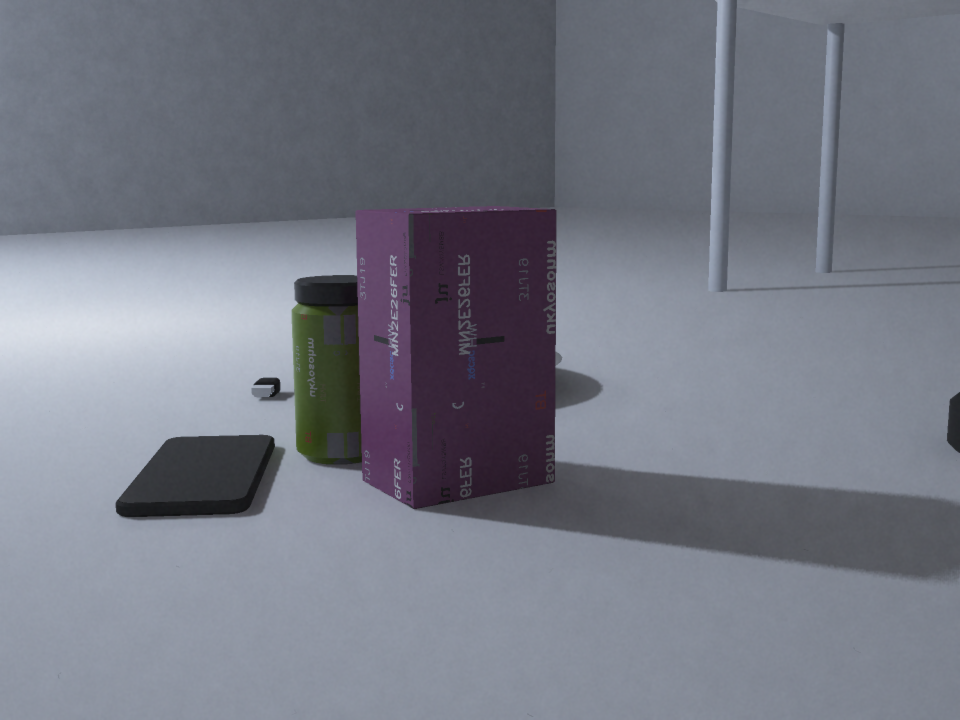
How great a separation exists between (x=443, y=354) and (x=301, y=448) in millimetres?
154

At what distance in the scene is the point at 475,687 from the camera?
1.327 feet

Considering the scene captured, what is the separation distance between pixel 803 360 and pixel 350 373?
555 millimetres

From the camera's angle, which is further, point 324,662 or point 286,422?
point 286,422

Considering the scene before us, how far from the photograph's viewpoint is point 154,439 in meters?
0.78

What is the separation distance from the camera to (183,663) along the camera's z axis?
425mm

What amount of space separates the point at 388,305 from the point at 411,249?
0.139 feet

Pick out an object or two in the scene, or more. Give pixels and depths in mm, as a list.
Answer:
- plug (266,387): 904 mm
- phone (199,477): 651 mm

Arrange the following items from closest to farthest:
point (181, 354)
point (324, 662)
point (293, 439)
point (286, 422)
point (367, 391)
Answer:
point (324, 662)
point (367, 391)
point (293, 439)
point (286, 422)
point (181, 354)

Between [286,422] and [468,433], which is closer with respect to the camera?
[468,433]

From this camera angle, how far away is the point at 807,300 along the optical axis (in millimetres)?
1545

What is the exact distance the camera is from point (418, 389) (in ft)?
1.98

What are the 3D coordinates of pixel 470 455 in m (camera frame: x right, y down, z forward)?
(-0.006, 0.055, 0.628)

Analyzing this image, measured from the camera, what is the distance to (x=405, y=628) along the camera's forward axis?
17.96 inches

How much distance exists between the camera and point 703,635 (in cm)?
44.8

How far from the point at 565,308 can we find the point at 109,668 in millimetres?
1101

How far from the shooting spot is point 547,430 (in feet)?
2.15

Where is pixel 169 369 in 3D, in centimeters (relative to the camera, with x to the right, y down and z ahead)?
(-30.0, 0.9, 104.5)
